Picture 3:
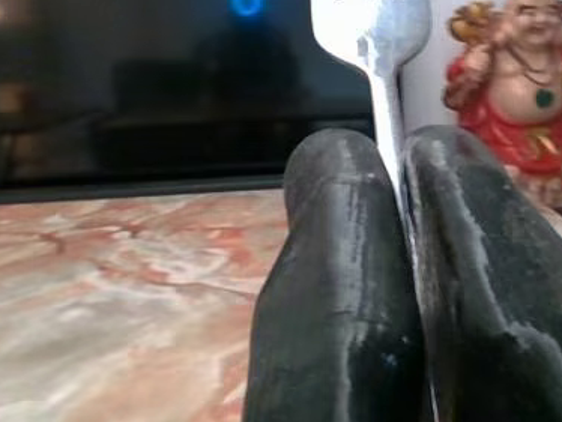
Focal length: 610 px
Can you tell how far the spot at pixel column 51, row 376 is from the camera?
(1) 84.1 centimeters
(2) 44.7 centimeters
2
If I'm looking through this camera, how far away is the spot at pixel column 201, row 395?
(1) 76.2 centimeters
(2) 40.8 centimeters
2
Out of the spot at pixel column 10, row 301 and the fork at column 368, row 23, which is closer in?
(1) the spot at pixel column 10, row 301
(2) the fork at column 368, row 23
2
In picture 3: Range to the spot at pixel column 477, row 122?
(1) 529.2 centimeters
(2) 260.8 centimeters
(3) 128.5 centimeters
3
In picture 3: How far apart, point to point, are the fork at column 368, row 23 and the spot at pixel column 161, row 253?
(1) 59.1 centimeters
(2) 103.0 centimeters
1
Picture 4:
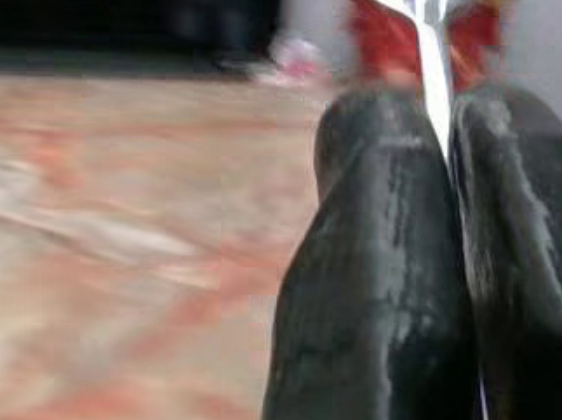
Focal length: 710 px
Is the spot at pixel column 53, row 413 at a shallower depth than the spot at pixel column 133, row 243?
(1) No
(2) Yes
2
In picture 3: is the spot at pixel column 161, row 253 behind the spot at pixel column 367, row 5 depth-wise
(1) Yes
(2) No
1
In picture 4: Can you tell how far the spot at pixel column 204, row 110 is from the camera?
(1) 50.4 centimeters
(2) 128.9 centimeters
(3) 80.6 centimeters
3
